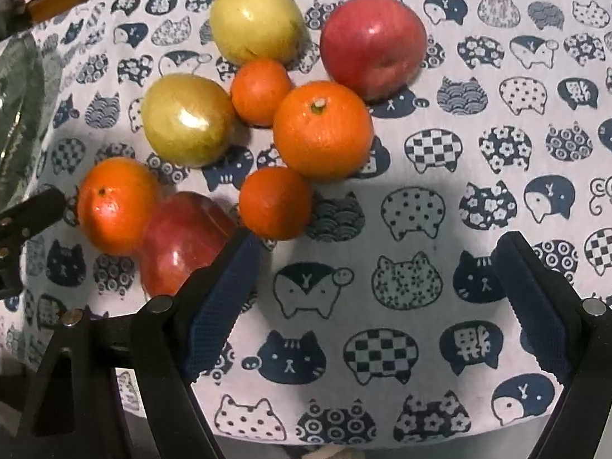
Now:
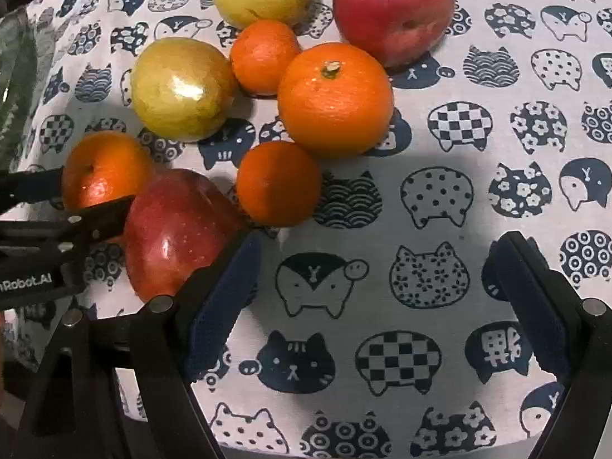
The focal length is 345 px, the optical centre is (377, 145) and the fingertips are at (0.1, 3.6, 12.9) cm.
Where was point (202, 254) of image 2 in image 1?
[206, 261]
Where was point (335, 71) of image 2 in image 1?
[322, 106]
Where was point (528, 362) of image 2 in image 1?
[498, 357]
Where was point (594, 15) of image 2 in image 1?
[561, 42]
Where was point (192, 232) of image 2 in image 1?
[198, 243]
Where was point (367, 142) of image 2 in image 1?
[351, 167]
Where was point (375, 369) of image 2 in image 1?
[361, 362]
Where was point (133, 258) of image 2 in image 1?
[148, 268]
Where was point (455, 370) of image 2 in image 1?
[431, 363]
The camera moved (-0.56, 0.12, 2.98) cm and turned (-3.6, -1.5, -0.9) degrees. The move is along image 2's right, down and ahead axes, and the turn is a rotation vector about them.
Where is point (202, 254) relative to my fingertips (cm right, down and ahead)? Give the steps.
In image 1: (206, 261)
Lens distortion: large, but it mostly cancels out here
With the camera's turn undone = (206, 261) rotated by (3.6, 1.5, 0.9) degrees = (219, 234)
Shift in y = 234 - 254 = -20 px
Pixels from centre = 234 - 145 = 89 px
Depth = (focal length * move down - pixels from centre * move ahead) / shift = (345 * 0.12 - 89 * 2.98) / (-20) = (41.4 - 265.22) / (-20) = -223.82 / (-20) = 11.2 cm
Right of the camera ~ -6.5 cm
Down from the camera ~ 4.1 cm
Offset = (right, down, depth) - fingertips = (-6.5, 4.1, 11.2) - (0.1, 3.6, 12.9) = (-6.6, 0.5, -1.7) cm
Between the fingers? no
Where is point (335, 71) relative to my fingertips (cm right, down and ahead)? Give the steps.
In image 1: (322, 106)
Lens distortion: too large to triangulate
Depth ~ 16.3 cm
Right of the camera = (x - centre x) * depth / focal length = (335 - 377) * 16.3 / 345 = -2.0 cm
Down from the camera = (y - centre y) * depth / focal length = (71 - 145) * 16.3 / 345 = -3.5 cm
Offset = (right, down, depth) - fingertips = (-2.0, -3.5, 16.3) - (0.1, 3.6, 12.9) = (-2.1, -7.1, 3.4) cm
Between the fingers? no
